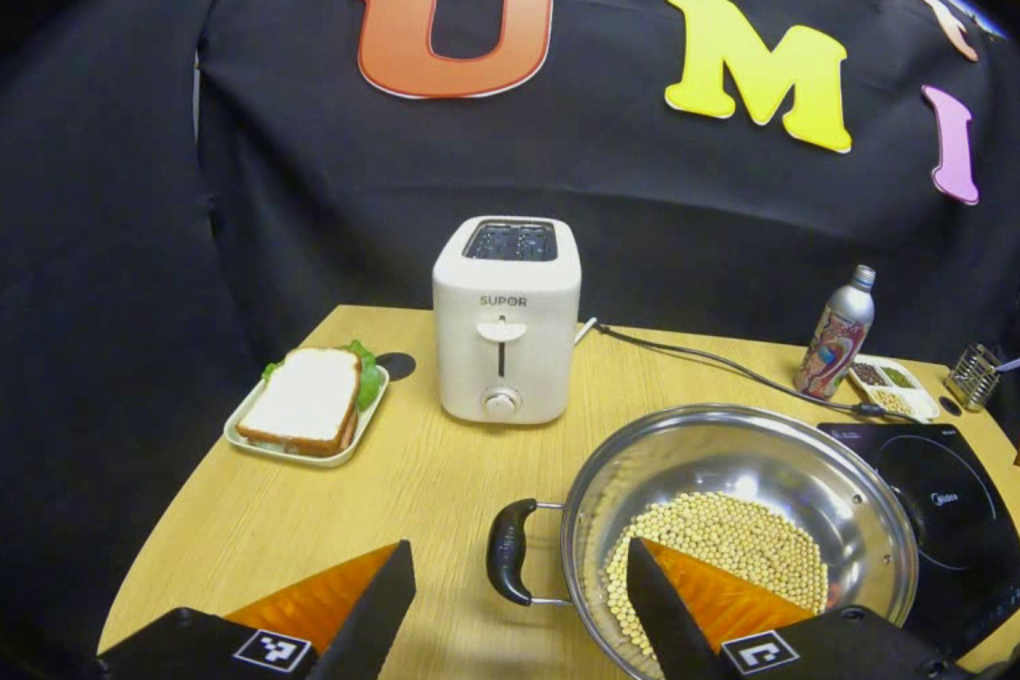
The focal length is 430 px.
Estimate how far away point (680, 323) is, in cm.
68.7
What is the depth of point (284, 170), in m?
0.508
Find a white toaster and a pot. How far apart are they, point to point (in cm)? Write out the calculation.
White toaster: at (510, 272), depth: about 32.2 cm
Pot: at (728, 448), depth: about 31.4 cm
Gap in the image plane: about 23.6 cm
Depth gap = 32.2 - 31.4 = 0.8 cm
Distance = sqrt(gap in the image plane^2 + depth gap^2) = sqrt(23.6^2 + 0.8^2) = 23.6 cm
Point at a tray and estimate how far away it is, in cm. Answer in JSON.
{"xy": [236, 439], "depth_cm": 30.9}
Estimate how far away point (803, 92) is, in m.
0.430
